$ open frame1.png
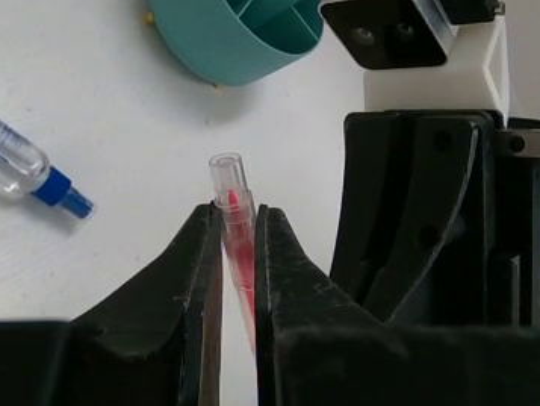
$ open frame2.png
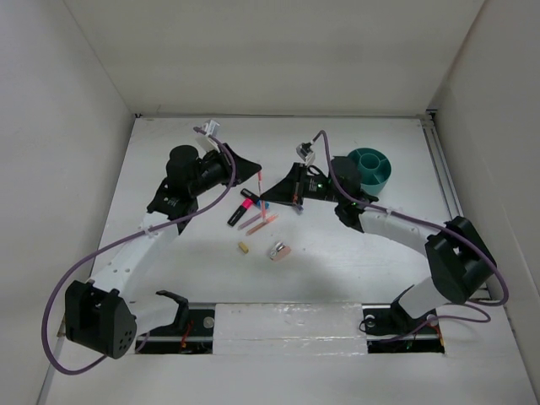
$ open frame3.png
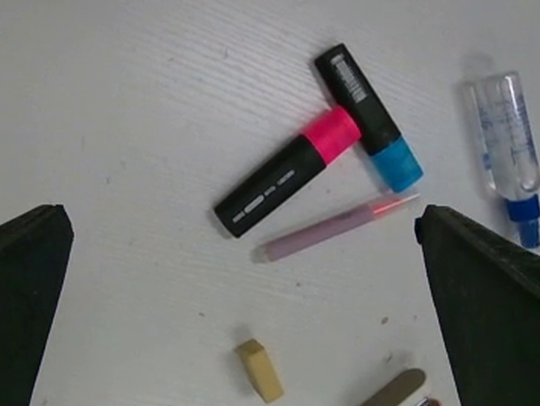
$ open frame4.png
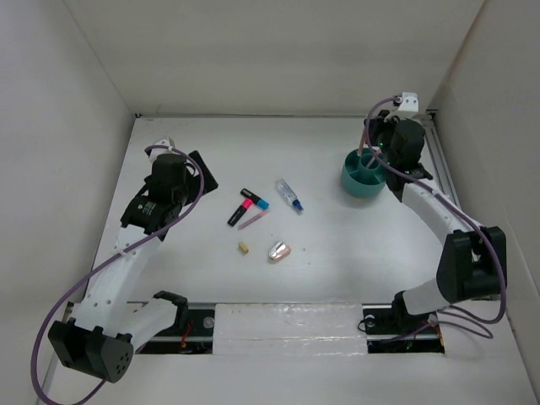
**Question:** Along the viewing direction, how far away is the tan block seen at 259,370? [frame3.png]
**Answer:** About 36.1 cm.

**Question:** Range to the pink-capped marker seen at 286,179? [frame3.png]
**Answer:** 36.5 cm or so.

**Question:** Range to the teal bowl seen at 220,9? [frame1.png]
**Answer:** Roughly 44.6 cm.

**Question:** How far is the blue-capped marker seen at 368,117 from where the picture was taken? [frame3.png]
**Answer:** Estimated at 38.1 cm.

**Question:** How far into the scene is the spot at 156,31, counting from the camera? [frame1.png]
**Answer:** 51.3 cm, roughly.

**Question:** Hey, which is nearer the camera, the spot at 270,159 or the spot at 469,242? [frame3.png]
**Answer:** It's the spot at 469,242.

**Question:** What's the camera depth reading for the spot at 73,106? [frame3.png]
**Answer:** Approximately 33.2 cm.

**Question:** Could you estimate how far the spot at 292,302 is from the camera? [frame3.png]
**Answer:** Roughly 38.8 cm.

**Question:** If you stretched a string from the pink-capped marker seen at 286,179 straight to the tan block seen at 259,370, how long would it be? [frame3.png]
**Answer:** That's roughly 11.5 cm.

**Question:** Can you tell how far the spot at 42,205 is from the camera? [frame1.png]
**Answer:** It's about 40.0 cm away.

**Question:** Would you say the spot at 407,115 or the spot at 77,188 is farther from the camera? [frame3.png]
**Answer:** My answer is the spot at 407,115.

